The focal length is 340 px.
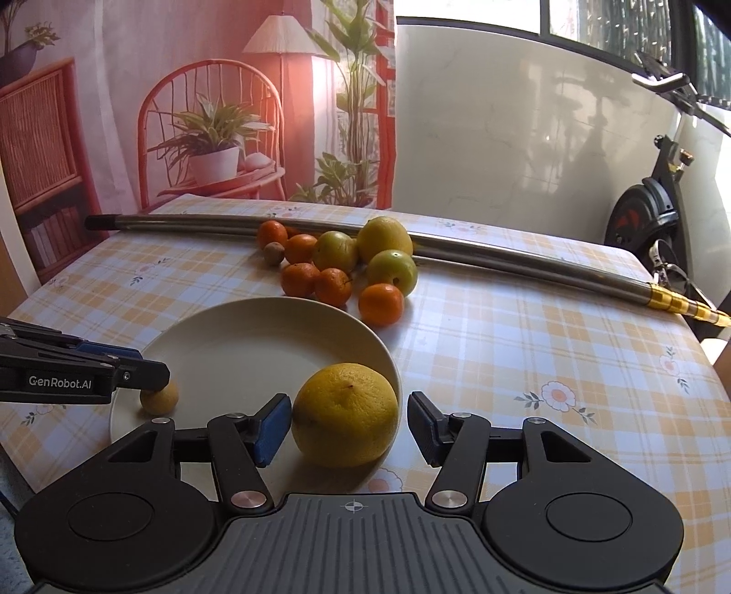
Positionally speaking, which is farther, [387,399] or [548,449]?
[387,399]

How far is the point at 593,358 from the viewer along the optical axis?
0.248 m

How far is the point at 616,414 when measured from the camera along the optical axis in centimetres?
19.8

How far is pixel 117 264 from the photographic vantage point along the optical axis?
403 mm

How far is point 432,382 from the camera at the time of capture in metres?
0.240

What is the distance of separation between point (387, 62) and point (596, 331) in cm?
112.2

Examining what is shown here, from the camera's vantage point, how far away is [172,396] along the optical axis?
209mm

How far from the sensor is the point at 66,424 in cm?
19.7

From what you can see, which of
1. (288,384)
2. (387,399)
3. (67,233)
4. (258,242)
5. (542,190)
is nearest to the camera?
(387,399)

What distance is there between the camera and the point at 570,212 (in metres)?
1.191

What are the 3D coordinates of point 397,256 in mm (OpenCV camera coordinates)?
(44, -57, 301)

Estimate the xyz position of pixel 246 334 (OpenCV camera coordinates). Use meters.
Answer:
(-0.084, 0.012, 0.272)

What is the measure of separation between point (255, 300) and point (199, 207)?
0.396m

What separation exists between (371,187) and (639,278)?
3.198 feet

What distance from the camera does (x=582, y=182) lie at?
110.0 centimetres

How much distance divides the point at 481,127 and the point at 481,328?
1209 mm

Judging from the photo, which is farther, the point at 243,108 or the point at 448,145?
the point at 448,145

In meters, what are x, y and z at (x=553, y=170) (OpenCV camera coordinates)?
(0.843, -0.617, 1.122)

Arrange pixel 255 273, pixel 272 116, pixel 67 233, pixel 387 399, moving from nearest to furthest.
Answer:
pixel 387 399 < pixel 255 273 < pixel 67 233 < pixel 272 116

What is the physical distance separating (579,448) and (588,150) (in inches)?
59.47

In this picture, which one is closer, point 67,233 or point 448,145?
point 67,233

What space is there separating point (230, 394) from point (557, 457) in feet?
0.687

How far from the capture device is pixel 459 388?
235 mm
